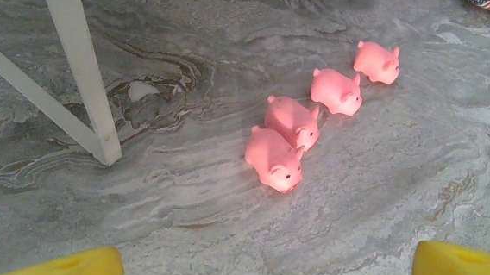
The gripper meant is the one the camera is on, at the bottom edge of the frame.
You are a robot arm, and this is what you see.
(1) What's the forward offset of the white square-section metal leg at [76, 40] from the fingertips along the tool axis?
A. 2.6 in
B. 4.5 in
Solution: A
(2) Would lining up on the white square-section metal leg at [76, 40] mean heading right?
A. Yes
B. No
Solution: B
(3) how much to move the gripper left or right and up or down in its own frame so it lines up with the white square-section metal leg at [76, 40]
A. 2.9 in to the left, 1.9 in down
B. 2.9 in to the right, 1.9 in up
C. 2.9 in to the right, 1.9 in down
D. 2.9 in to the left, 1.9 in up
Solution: D
